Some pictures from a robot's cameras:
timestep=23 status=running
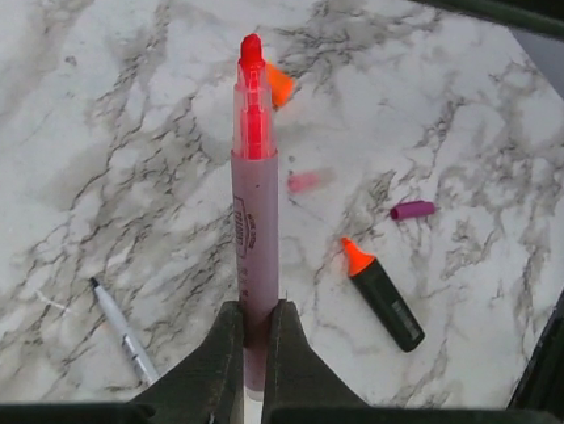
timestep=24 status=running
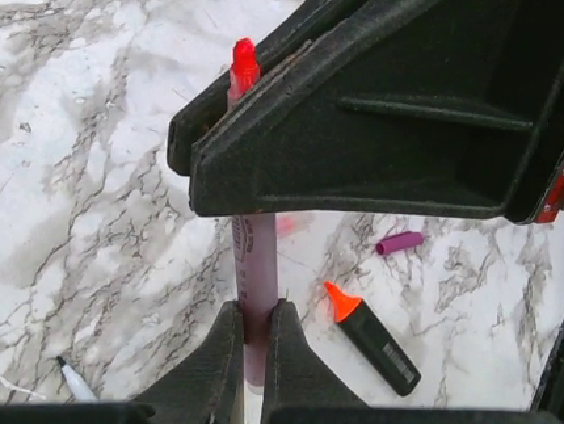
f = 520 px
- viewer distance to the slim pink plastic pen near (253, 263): 12.6 cm.
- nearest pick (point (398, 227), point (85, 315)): Point (85, 315).
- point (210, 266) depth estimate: 34.3 cm.
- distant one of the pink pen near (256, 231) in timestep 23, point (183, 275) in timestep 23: Point (183, 275) in timestep 23.
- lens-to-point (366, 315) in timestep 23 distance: 38.2 cm.
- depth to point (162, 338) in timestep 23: 30.8 cm.
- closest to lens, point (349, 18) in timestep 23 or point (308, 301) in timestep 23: Point (308, 301) in timestep 23.
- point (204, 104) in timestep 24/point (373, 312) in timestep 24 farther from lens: Point (373, 312) in timestep 24.
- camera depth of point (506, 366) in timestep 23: 43.1 cm.
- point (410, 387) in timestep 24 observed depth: 35.7 cm.
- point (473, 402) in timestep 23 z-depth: 40.2 cm.
